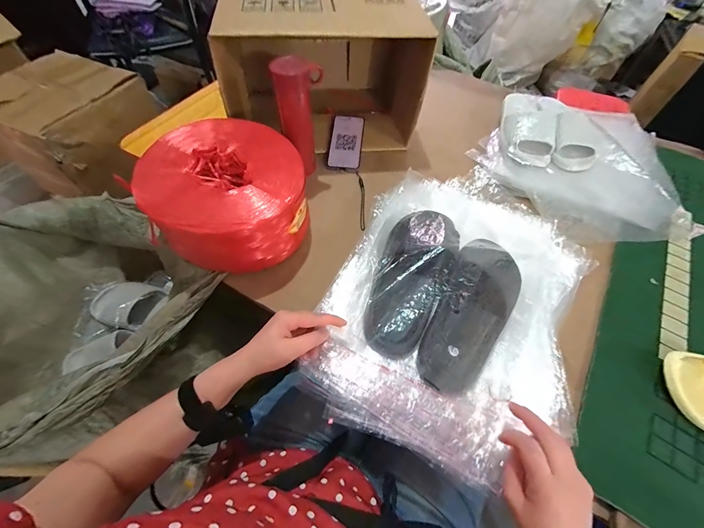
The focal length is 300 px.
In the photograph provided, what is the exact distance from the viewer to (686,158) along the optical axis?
0.79m

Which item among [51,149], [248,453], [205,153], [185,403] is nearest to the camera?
[185,403]

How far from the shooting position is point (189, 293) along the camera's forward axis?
20.65 inches

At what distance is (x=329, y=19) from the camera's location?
0.60m

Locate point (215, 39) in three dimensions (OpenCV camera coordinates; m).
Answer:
(-0.239, -0.393, 0.531)

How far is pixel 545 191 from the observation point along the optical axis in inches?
25.47

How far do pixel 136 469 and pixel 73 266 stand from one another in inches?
24.96

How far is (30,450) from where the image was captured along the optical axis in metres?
0.45

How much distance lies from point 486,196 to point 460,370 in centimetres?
39.0

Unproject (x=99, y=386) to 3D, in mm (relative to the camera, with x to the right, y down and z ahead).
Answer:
(-372, 181, 447)

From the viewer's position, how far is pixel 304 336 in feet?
1.35

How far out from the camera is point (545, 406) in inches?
16.10

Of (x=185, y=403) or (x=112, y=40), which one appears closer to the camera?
(x=185, y=403)

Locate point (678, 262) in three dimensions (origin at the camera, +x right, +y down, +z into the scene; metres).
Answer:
(0.651, -0.003, 0.603)

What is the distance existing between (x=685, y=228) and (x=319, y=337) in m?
0.77

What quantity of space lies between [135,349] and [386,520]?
44.8 cm

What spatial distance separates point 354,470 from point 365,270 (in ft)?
0.96

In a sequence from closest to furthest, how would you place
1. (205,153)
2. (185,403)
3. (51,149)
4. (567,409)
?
(185,403)
(567,409)
(205,153)
(51,149)

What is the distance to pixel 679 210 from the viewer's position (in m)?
0.64

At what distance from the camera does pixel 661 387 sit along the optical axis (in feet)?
1.47

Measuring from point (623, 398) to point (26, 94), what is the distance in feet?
6.58

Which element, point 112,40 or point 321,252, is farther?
point 112,40

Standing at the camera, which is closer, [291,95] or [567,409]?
[567,409]
